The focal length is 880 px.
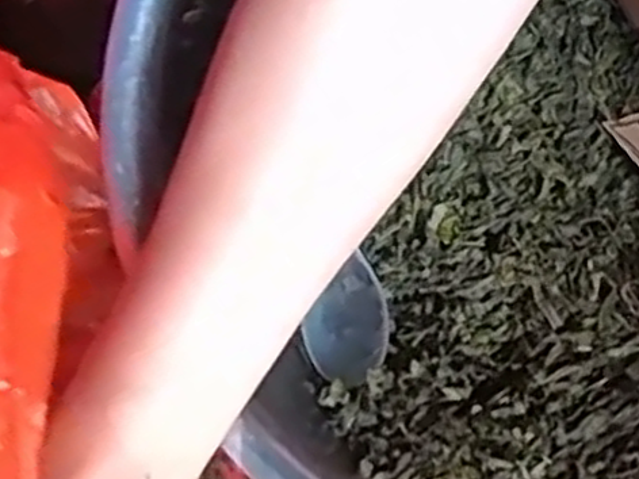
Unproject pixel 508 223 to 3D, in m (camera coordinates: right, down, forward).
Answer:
(0.072, -0.005, 0.328)

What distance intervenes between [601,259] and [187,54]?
0.564ft

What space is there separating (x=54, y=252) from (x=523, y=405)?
0.517 ft

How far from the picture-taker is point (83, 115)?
0.365 m

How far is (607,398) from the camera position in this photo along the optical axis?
30.1 cm

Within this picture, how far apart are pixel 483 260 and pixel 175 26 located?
14.2 centimetres

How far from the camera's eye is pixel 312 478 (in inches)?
12.60

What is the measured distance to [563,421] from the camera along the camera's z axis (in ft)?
0.990

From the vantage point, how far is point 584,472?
0.293m

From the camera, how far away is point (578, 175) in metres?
0.330

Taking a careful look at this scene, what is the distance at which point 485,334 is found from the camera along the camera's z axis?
331mm

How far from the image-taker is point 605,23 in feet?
1.181

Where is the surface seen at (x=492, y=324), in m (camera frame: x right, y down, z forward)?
(0.066, 0.032, 0.330)

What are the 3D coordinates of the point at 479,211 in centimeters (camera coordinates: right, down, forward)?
(6.2, -1.0, 33.2)

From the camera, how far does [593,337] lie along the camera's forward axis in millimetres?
309
